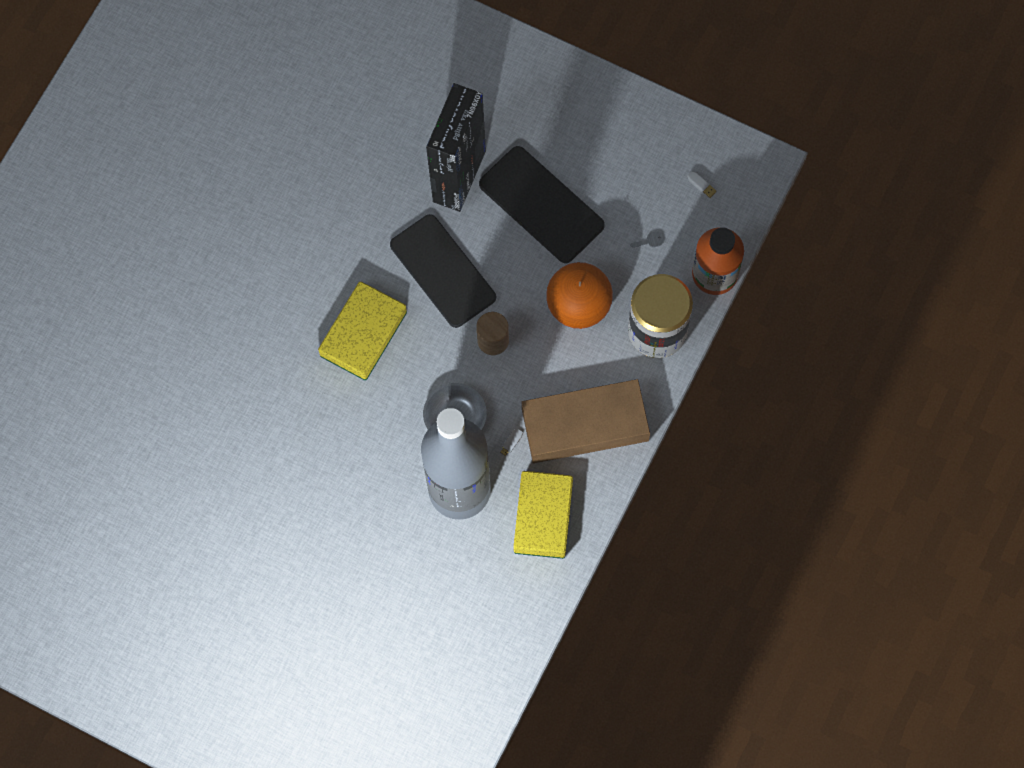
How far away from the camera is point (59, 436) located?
9.141 ft

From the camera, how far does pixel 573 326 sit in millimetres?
2780

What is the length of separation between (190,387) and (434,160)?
0.416 m

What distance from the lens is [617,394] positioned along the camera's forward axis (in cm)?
275.4

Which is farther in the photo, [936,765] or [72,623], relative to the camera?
[936,765]

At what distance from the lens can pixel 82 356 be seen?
110.86 inches

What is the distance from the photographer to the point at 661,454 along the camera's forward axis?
362.5 cm

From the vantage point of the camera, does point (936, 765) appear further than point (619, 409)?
Yes

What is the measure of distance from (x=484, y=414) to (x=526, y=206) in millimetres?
282

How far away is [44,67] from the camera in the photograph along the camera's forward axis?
12.580ft

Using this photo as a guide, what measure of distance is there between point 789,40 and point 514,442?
1332 mm

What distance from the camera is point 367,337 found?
2.789 m

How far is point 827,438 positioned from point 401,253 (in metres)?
1.048

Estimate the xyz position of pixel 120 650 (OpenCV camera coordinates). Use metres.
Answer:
(-0.468, 0.319, 2.708)

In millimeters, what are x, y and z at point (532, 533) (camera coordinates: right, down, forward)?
(25, 179, 2709)

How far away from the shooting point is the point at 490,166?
288.4cm
